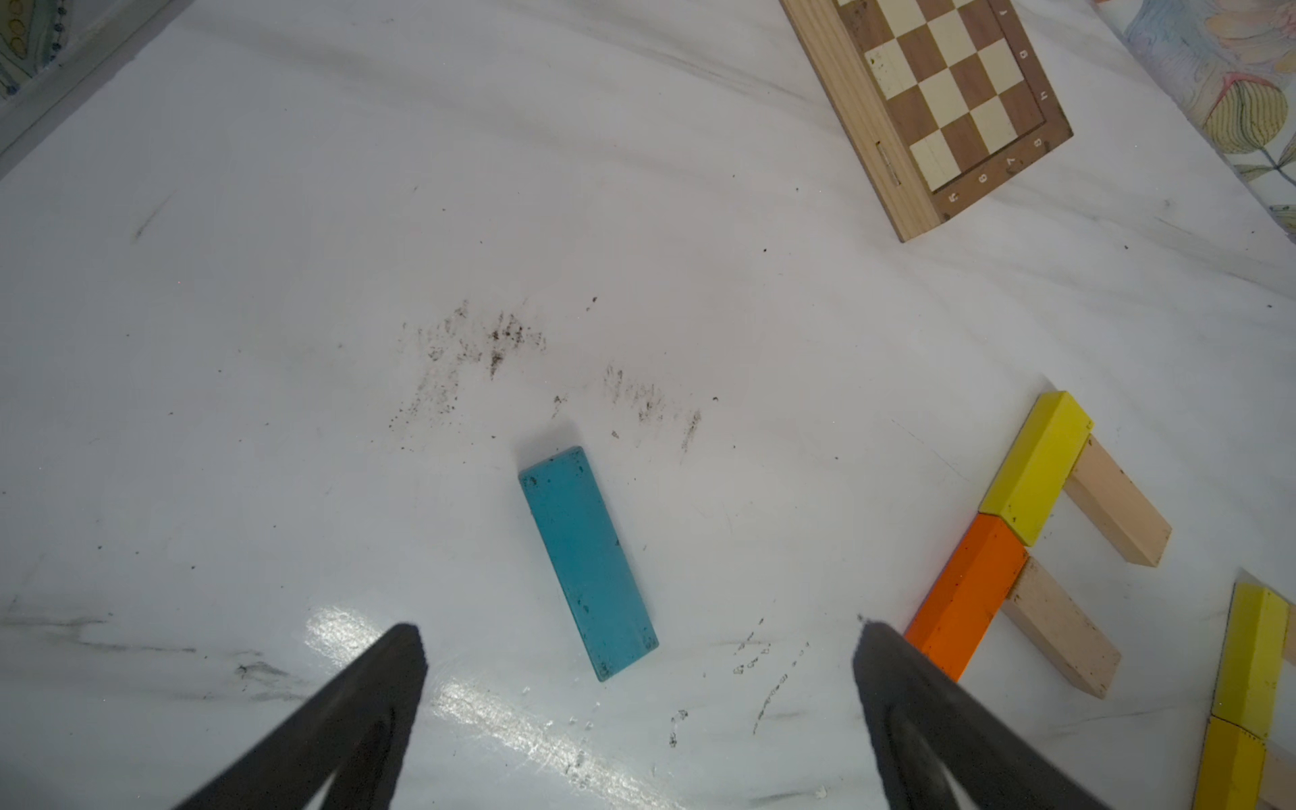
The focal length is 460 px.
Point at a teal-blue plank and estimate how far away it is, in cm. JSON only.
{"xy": [560, 487], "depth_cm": 19.3}
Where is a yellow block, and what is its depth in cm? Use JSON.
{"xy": [1033, 474], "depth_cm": 26.3}
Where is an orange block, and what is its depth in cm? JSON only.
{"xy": [969, 592], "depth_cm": 24.4}
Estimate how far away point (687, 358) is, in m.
0.229
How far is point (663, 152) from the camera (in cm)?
23.4
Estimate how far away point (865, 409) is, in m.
0.254
